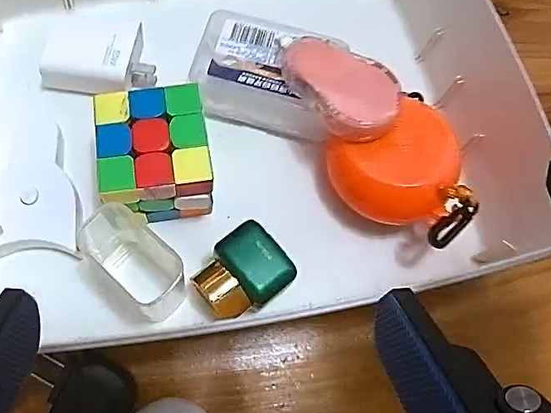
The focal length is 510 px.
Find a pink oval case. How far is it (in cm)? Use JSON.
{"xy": [338, 83], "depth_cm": 25.4}
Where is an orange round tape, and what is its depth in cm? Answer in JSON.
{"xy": [392, 171], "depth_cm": 24.3}
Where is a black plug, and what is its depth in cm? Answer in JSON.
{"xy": [84, 406], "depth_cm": 21.8}
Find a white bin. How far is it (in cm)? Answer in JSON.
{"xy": [481, 7], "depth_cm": 24.7}
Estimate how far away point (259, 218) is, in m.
0.278
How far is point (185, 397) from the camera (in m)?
0.242
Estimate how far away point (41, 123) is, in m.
0.290
